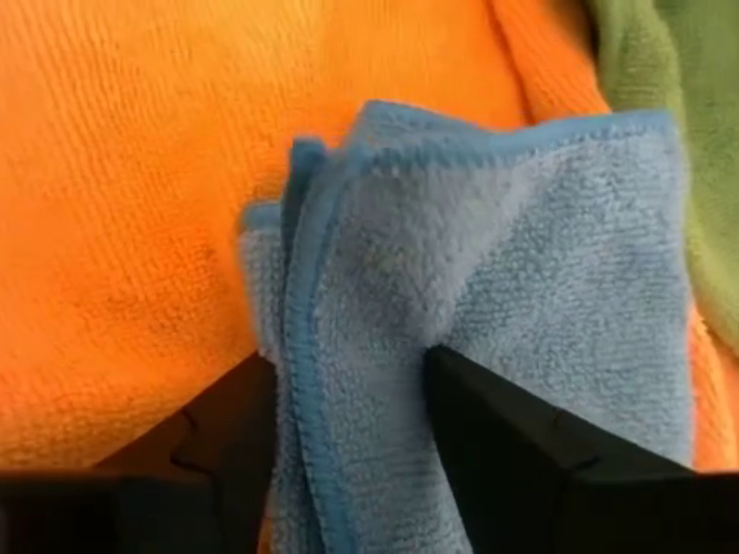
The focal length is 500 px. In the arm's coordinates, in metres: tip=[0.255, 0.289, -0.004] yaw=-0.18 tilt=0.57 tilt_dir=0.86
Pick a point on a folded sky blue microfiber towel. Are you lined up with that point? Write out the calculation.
Folded sky blue microfiber towel: at (487, 293)
Going straight down, the gripper lands at: (360, 365)
Error right in the image ≈ 0.025 m
Error up in the image ≈ 0.016 m
Image right, in the arm's axes = (cos(yaw), sin(yaw)) = (cos(-0.18), sin(-0.18)) = (0.984, -0.179)
Image up, in the arm's axes = (-sin(yaw), cos(yaw)) = (0.179, 0.984)
Move = error right * image right + error up * image up = 0.025 * (0.984, -0.179) + 0.016 * (0.179, 0.984) = (0.027, 0.011) m
New position = tip + move = (0.255, 0.289) + (0.027, 0.011) = (0.282, 0.300) m
Length of the move = sqrt(0.027^2 + 0.011^2) = 0.029 m
Lined up (within 0.02 m)? 0.029 >= 0.02, so no
